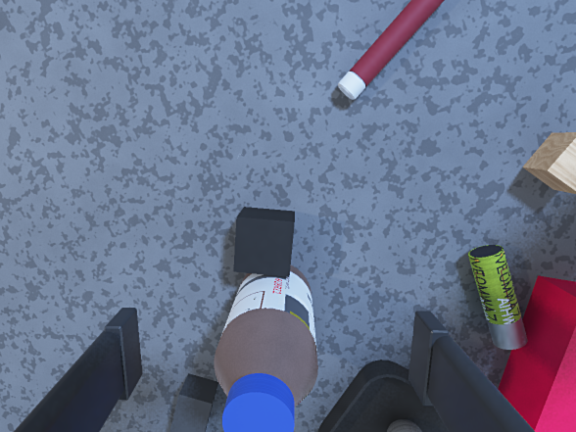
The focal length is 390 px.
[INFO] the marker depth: 23 cm
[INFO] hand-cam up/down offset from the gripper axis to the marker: 12 cm up
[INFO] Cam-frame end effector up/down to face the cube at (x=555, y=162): Up
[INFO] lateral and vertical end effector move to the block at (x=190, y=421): 6 cm left, 14 cm down
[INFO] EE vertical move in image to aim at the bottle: Down
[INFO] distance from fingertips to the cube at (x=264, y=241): 12 cm
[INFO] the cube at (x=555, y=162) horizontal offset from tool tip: 16 cm right
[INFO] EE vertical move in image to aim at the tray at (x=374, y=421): Down
